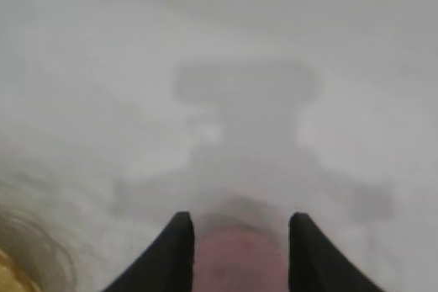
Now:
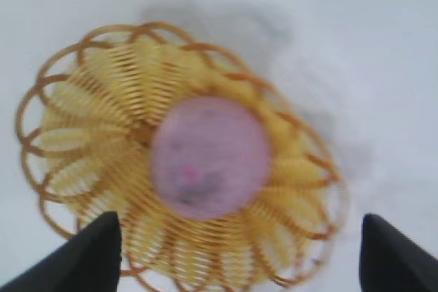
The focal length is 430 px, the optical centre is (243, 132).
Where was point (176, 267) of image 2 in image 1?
out of view
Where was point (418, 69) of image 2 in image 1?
[150, 131]
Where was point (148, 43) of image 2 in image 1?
out of view
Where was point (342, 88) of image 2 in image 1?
[89, 172]
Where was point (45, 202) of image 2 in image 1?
out of view
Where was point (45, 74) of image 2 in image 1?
out of view
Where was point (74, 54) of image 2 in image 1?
out of view
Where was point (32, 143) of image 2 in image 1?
out of view
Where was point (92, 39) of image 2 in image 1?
out of view
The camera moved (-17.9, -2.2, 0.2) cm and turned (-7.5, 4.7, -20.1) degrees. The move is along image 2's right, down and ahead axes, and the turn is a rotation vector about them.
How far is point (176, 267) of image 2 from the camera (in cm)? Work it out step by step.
In image 1: out of view, so can't triangulate
Estimated depth ≈ 26.7 cm
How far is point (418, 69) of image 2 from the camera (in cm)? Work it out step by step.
In image 1: (150, 131)
Lens distortion: small
Without the rotation = (150, 131) rotated by (7.5, -4.7, 20.1) degrees = (128, 35)
Parallax in x = 128 - 418 = -290 px
Pixels from centre = 128 - 243 = -115 px
Depth = (focal length · move right - pixels from centre · move ahead) / parallax = (430 · (-17.9) - (-115) · 0.2) / (-290) = (-7697 - (-23)) / (-290) = -7674 / (-290) = 26.5 cm
